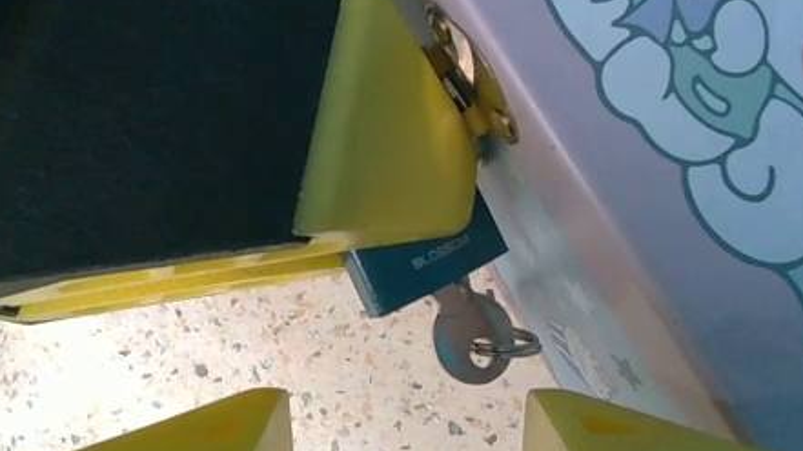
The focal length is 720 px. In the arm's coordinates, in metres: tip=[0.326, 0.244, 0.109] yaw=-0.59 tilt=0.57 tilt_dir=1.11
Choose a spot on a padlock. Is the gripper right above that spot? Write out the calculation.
Padlock: pixel (426, 257)
Spot straight below the gripper: (435, 326)
Error right in the image: about 0.003 m
Error up in the image: about 0.021 m
Image right, in the arm's axes = (cos(yaw), sin(yaw)) = (cos(-0.59), sin(-0.59)) = (0.831, -0.556)
Image up, in the arm's axes = (-sin(yaw), cos(yaw)) = (0.556, 0.831)
Move = error right * image right + error up * image up = 0.003 * (0.831, -0.556) + 0.021 * (0.556, 0.831) = (0.014, 0.016) m
New position = tip + move = (0.326, 0.244) + (0.014, 0.016) = (0.340, 0.260) m
Length of the move = sqrt(0.014^2 + 0.016^2) = 0.021 m
Lined up (within 0.02 m)? 0.021 >= 0.02, so no
